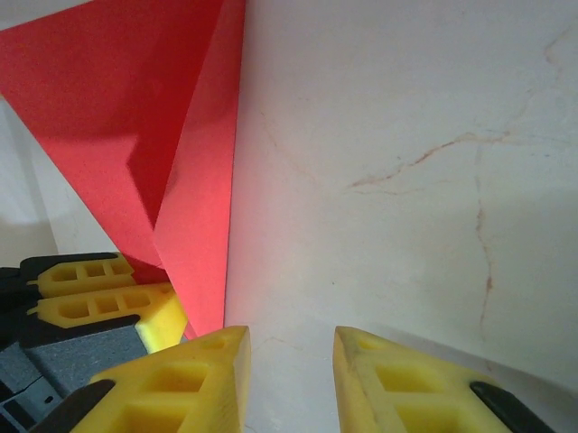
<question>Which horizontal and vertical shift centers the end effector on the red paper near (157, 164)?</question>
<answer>4.7 cm to the left, then 3.3 cm up</answer>
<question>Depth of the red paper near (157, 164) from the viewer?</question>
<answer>12.2 cm</answer>
